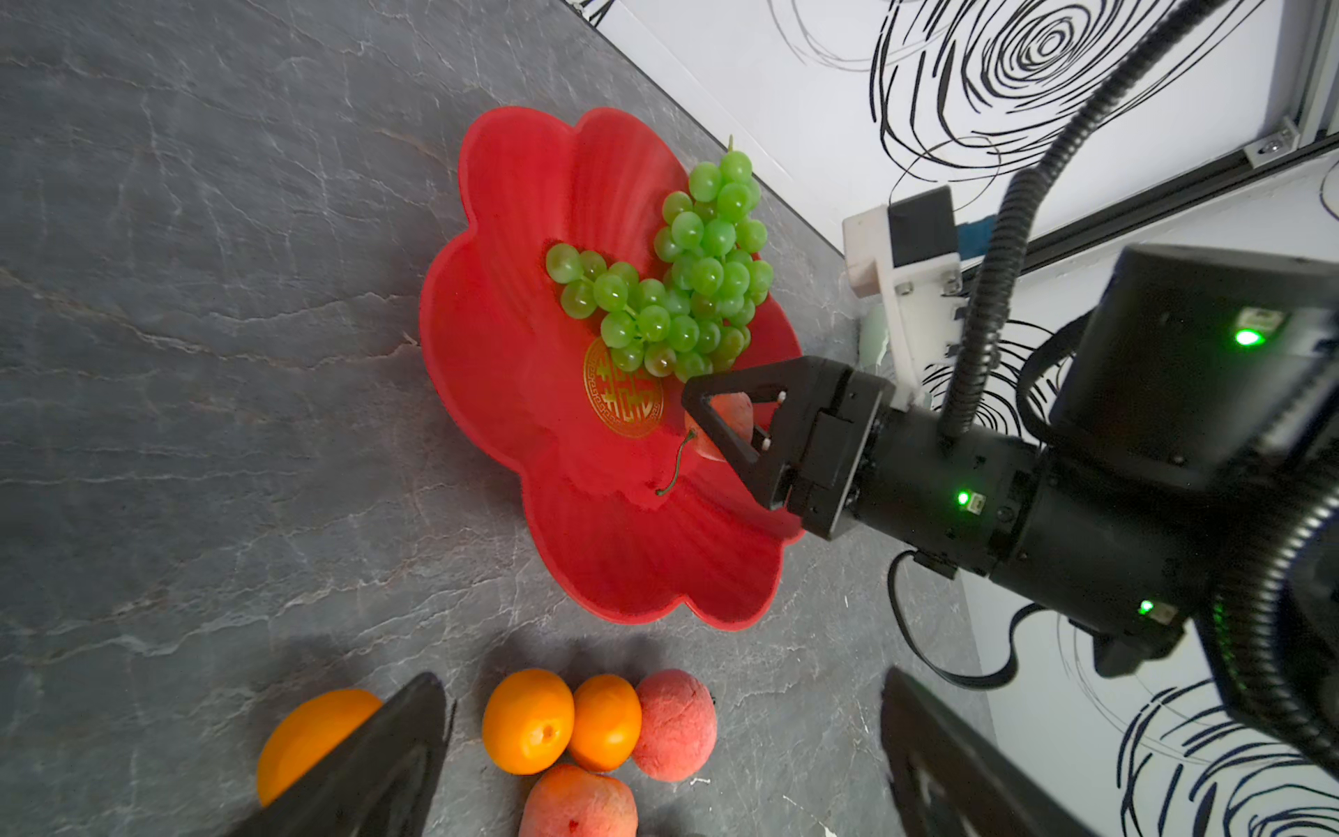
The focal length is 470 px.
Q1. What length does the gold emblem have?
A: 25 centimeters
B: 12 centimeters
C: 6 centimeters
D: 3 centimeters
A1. C

